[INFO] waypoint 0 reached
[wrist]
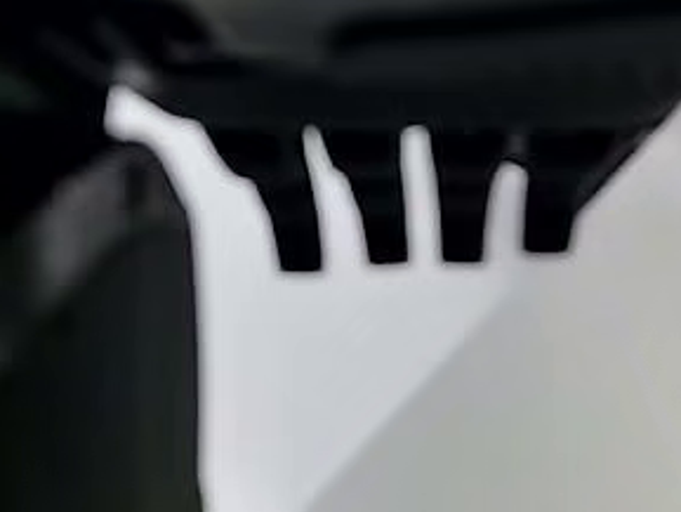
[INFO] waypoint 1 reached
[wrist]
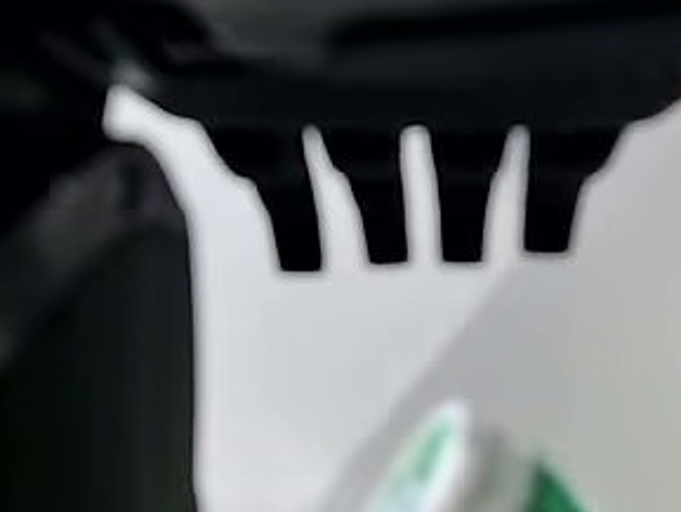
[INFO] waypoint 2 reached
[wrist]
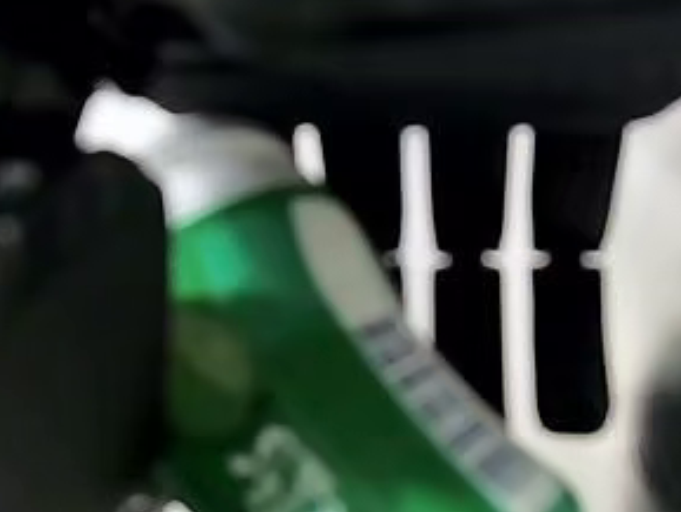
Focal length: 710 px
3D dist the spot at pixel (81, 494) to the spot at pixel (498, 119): 5.7 cm.
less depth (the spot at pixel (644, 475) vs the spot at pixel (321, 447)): The spot at pixel (321, 447).
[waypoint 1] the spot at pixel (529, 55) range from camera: 6.4 cm.
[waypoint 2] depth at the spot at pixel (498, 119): 8.0 cm.
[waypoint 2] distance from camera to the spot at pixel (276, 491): 9.0 cm.
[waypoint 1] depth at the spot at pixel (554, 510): 13.3 cm.
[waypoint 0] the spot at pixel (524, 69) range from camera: 6.7 cm.
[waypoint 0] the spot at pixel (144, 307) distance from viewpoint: 7.1 cm.
